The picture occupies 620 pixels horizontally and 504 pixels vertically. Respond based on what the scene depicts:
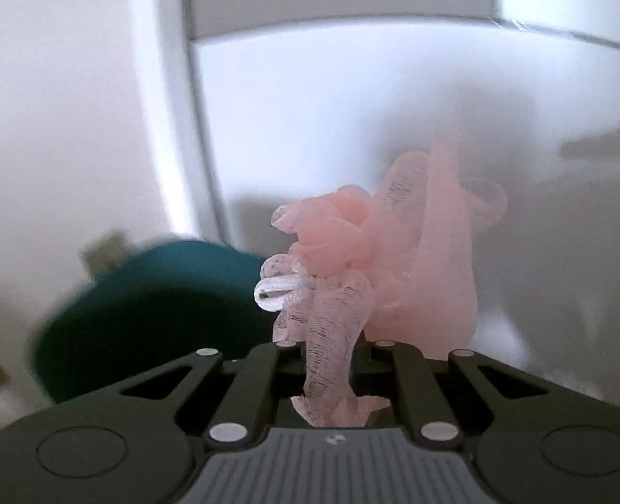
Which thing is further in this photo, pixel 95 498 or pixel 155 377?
pixel 155 377

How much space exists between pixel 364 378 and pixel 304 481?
48mm

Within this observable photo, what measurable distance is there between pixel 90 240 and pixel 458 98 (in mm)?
506

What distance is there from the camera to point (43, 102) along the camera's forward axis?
34.0 cm

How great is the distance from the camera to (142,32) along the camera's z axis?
0.39 m

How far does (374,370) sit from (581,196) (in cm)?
33.8

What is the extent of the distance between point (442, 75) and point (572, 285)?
0.28 m

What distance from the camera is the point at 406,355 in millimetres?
93

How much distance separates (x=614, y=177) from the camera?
0.854ft

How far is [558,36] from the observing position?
22.9 cm

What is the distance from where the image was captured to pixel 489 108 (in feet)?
0.98

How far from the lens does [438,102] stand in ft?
1.06

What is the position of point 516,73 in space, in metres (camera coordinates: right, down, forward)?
(0.190, -0.167, 0.268)

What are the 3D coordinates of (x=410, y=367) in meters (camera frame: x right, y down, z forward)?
(0.025, 0.029, 0.086)

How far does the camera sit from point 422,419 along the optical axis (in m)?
0.06

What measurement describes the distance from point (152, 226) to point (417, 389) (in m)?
0.55

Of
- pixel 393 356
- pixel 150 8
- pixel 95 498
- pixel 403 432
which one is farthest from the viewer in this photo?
pixel 150 8

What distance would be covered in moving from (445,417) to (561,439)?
0.080ft

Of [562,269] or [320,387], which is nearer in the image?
[320,387]

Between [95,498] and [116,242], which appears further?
[116,242]

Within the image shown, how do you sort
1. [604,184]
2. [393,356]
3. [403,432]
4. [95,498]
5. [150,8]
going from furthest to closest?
[150,8] → [604,184] → [393,356] → [403,432] → [95,498]

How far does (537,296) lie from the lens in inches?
14.87

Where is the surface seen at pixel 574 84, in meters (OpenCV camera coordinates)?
(0.244, -0.156, 0.242)
